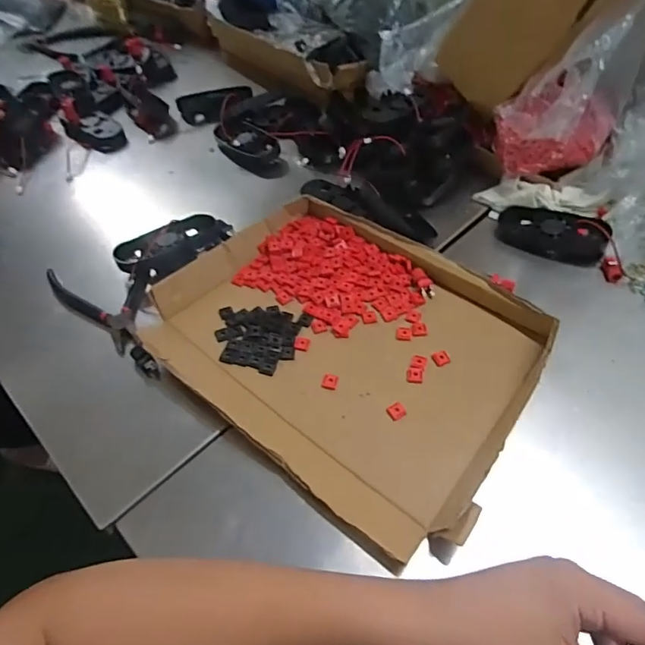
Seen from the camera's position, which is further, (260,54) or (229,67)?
(229,67)

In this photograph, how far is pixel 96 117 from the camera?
0.719 metres

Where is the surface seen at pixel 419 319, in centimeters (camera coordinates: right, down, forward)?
(9.6, -0.3, 47.7)

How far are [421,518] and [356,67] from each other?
0.619 meters

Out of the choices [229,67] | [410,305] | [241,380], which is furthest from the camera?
[229,67]

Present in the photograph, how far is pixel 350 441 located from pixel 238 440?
0.313 feet

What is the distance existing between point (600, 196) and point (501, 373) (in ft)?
0.946

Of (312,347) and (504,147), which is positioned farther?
(504,147)

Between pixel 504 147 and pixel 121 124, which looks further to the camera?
pixel 121 124

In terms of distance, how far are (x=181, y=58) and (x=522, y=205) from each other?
67.4cm

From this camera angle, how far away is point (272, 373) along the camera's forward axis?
1.457 feet

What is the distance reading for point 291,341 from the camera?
0.465m

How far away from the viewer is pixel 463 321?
1.539 feet

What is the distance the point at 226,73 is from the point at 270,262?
0.548 metres

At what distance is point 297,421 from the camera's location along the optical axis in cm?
41.4

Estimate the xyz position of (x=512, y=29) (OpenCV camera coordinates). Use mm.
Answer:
(221, -341, 561)

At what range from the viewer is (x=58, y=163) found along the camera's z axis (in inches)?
26.48

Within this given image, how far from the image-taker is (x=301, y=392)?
17.09 inches

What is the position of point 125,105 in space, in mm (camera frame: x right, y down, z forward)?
(-317, -350, 774)

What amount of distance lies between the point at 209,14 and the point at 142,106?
0.840ft

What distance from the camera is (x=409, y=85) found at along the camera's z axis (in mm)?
654

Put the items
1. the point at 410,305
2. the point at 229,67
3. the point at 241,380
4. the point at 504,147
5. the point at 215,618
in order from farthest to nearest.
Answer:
1. the point at 229,67
2. the point at 504,147
3. the point at 410,305
4. the point at 241,380
5. the point at 215,618

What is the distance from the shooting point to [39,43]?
939mm
